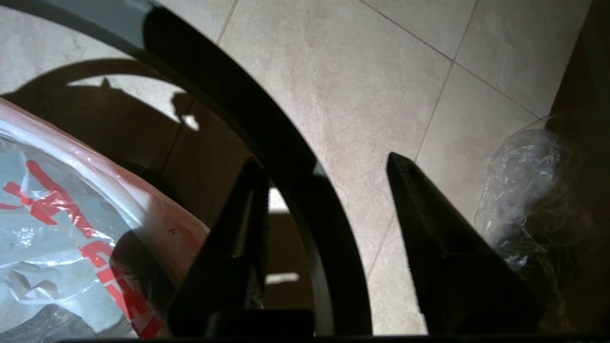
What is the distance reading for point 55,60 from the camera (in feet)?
0.983

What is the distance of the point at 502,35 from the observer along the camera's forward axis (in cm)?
46.9

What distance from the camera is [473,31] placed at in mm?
452

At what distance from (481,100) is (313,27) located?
279 mm

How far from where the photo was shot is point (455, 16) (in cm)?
44.1

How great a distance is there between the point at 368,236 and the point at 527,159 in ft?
0.911

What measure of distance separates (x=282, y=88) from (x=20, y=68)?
0.843ft

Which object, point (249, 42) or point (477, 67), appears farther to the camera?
point (477, 67)

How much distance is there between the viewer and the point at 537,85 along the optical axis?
49.4 centimetres

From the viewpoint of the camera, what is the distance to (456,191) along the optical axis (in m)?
0.459

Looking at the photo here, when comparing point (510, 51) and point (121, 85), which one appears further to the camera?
point (510, 51)

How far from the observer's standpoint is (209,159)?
355 mm

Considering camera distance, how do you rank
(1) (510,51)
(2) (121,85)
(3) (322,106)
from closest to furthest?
(2) (121,85) → (3) (322,106) → (1) (510,51)

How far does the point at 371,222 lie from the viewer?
0.422m

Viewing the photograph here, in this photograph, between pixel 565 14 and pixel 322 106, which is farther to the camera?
pixel 565 14

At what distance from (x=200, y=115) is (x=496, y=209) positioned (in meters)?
0.453

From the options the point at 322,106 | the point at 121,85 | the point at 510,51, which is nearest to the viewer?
the point at 121,85

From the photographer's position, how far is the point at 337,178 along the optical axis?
404 mm

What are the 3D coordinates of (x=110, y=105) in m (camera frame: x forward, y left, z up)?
(0.318, 0.201, 0.071)

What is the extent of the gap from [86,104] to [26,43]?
0.071 m

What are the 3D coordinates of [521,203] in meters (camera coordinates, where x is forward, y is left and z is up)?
(0.468, -0.337, -0.045)

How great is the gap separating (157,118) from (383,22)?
31.0cm

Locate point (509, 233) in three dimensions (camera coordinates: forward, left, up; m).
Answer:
(0.478, -0.324, -0.093)
